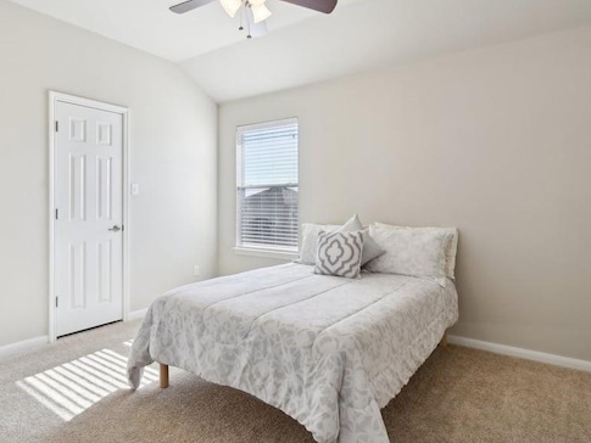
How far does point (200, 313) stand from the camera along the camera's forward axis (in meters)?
2.22

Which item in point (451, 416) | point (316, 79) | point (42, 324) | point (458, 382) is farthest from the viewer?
point (316, 79)

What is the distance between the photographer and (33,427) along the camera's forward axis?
204 centimetres

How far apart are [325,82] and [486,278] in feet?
7.66

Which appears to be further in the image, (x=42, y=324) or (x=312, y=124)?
(x=312, y=124)

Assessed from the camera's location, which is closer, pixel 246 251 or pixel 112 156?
pixel 112 156

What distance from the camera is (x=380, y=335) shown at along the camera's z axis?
2.01 m

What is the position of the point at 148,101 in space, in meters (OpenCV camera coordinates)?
(-1.54, -1.25, 3.98)

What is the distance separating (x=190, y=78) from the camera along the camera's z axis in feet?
14.5

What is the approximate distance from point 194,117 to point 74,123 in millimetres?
1434

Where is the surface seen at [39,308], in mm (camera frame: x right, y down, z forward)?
(-2121, 719, 3189)

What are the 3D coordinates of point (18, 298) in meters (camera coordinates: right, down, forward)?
(-2.21, 0.61, 3.06)

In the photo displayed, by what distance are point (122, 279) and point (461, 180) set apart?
3216 millimetres

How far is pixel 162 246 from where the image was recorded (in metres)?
4.21

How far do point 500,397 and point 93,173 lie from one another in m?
3.57

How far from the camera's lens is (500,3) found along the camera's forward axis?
277 centimetres

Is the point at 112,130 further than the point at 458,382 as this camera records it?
Yes

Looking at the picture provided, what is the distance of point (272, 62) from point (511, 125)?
7.28 feet

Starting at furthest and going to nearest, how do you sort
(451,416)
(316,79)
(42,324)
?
(316,79), (42,324), (451,416)

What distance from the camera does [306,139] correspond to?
4.16 m

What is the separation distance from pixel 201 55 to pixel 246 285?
2658 millimetres

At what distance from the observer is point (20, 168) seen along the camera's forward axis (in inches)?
118

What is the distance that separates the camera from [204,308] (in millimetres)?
2225
